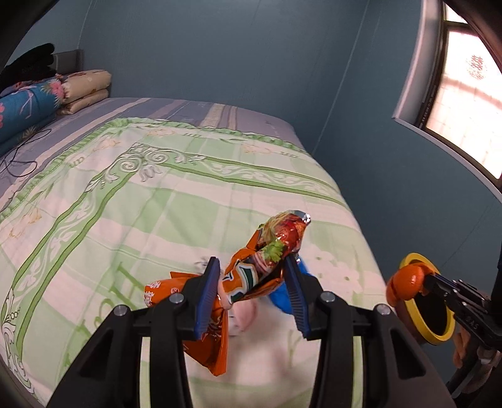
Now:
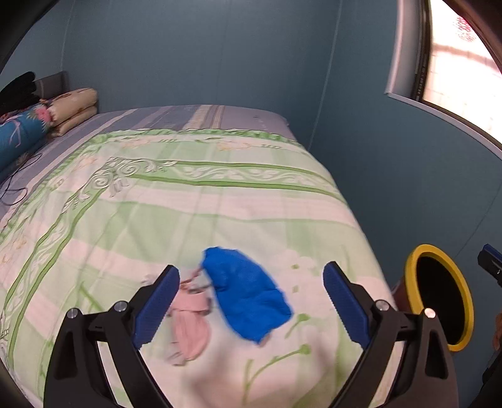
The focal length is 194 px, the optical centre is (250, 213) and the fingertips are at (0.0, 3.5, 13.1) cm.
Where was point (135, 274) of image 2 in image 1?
[181, 257]
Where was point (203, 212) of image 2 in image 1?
[238, 207]
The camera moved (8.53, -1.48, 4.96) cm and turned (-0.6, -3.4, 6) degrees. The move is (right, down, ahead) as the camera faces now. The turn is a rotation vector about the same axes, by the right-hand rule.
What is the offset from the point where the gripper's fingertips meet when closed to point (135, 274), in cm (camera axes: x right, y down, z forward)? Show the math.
Same point in image 1: (181, 257)
Lens distortion: too large to triangulate
Depth by eye ≈ 23.4 cm
Right of the camera ≈ -16.8 cm
Down from the camera ≈ 8.8 cm
Offset = (right, down, depth) - fingertips = (-16.8, 8.8, 23.4) - (0.0, 3.5, 13.1) = (-16.8, 5.3, 10.3) cm
Between the fingers? no
